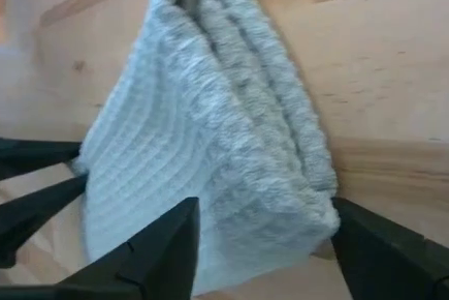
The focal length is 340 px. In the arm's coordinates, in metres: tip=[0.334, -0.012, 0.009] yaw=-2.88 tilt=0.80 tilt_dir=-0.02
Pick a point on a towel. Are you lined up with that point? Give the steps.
Towel: pixel (204, 132)
Spot straight below the gripper: (273, 213)
Error right in the image ≈ -0.022 m
Error up in the image ≈ 0.026 m
Image right, in the arm's axes = (cos(yaw), sin(yaw)) = (cos(-2.88), sin(-2.88)) = (-0.966, -0.259)
Image up, in the arm's axes = (-sin(yaw), cos(yaw)) = (0.259, -0.966)
Move = error right · image right + error up · image up = -0.022 · (-0.966, -0.259) + 0.026 · (0.259, -0.966) = (0.028, -0.019) m
Goal = tip + move = (0.334, -0.012) + (0.028, -0.019) = (0.362, -0.031) m
Distance to move = √(0.028² + (-0.019)²) = 0.034 m
Lined up (within 0.02 m)? 0.034 ≥ 0.02, so no
